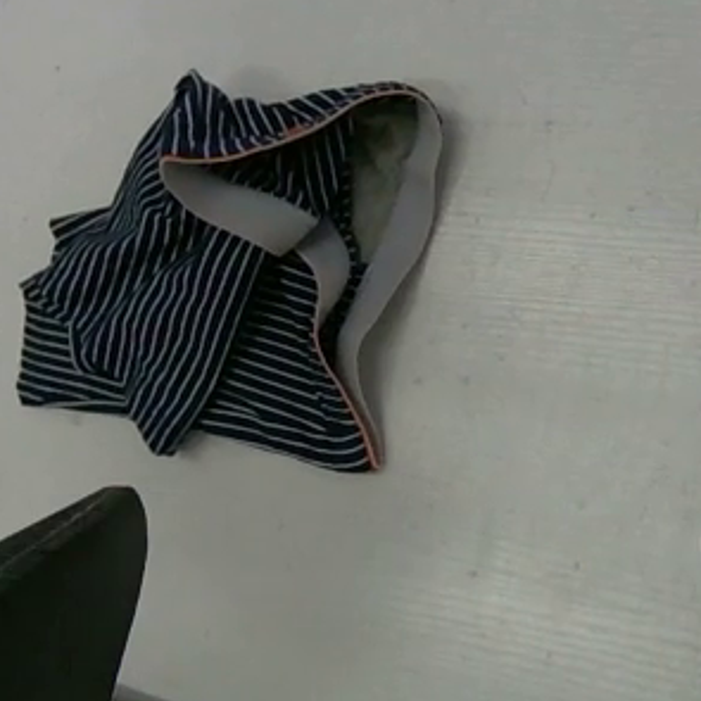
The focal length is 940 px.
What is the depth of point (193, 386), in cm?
47.1
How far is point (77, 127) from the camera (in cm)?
53.4
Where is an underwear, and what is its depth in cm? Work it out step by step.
Location: (210, 302)
Opposite edges: (210, 434), (242, 98)
Span in the image = sqrt((242 - 210)^2 + (434 - 98)^2) = 338 px
Actual span: about 16.6 cm
Distance = focal length * actual span / span in the image = 940 * 16.6 / 338 = 46.2 cm
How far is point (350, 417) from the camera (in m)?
0.441
